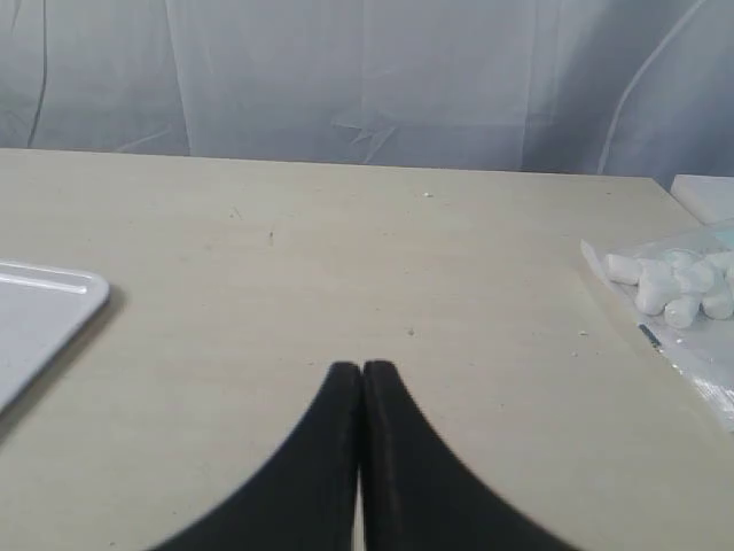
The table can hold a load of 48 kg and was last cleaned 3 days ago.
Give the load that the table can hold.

48 kg

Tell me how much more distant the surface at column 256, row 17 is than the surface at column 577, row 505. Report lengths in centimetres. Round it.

approximately 40 cm

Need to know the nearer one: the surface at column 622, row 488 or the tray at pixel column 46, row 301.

the surface at column 622, row 488

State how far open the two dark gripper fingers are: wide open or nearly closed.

nearly closed

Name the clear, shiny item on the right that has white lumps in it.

a plastic bag

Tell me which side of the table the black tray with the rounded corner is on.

The tray with the rounded corner is white, not black, and it is on the left side.

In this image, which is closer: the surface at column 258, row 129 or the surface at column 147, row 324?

the surface at column 147, row 324

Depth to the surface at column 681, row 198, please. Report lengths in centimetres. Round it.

approximately 64 cm

